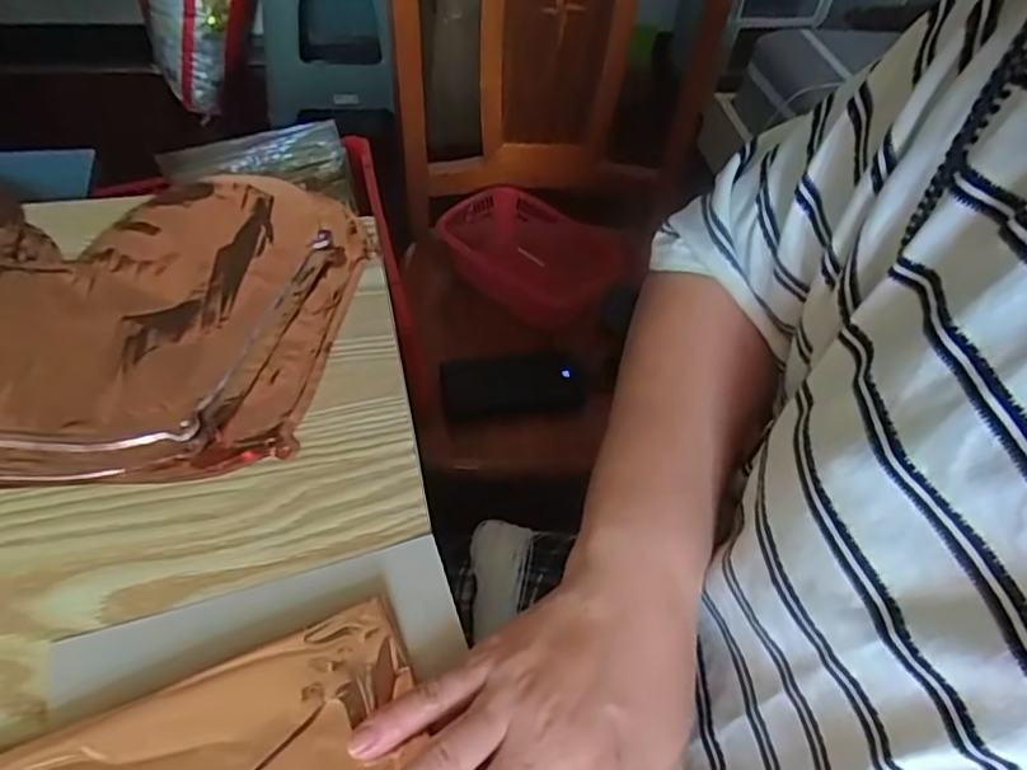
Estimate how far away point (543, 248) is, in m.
0.92
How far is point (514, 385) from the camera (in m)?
0.79
